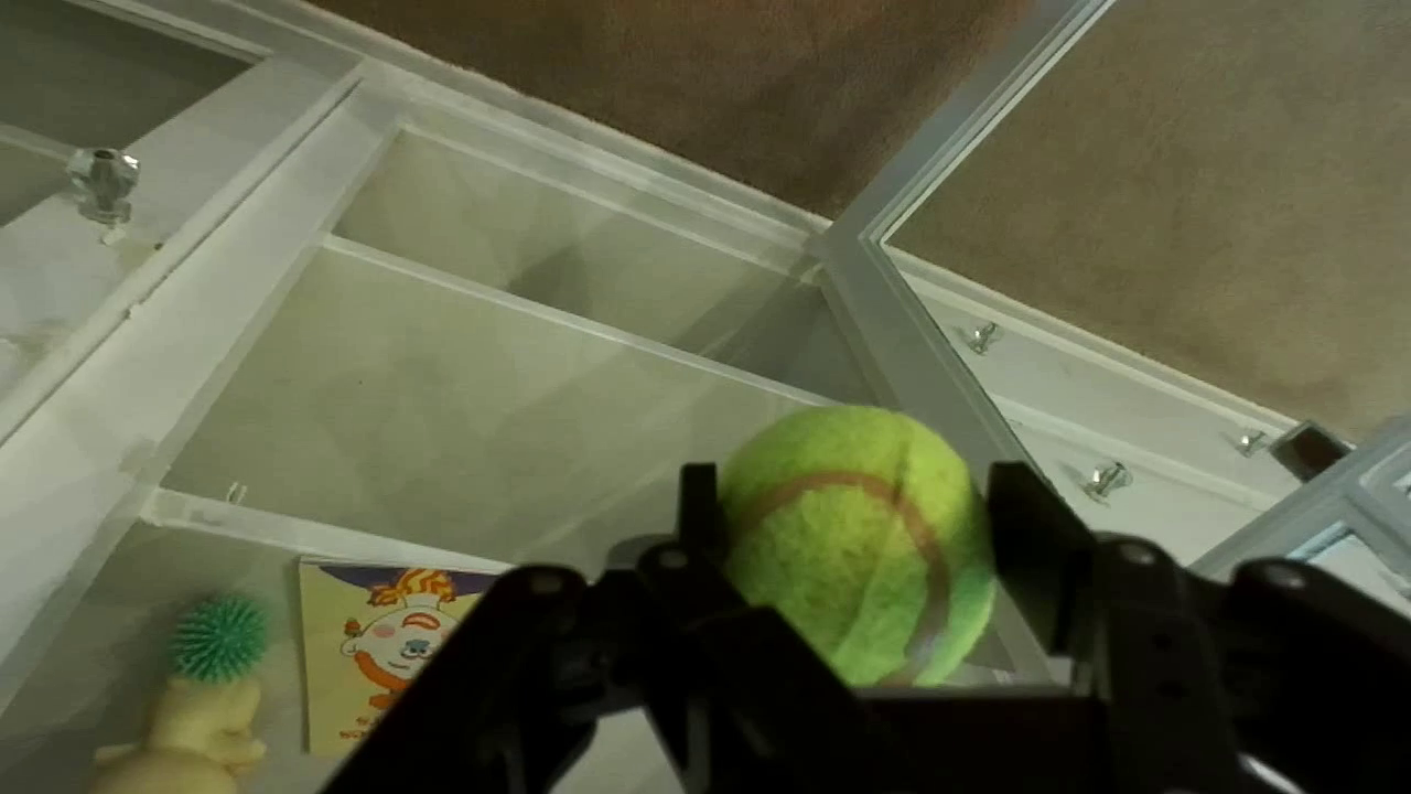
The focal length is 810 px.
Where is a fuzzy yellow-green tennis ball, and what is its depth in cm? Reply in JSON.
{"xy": [850, 500], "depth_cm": 14.9}
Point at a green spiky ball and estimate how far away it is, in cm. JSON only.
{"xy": [217, 641], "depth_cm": 34.7}
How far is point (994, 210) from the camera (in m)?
1.033
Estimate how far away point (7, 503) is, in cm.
28.8
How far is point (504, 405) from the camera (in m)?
0.663
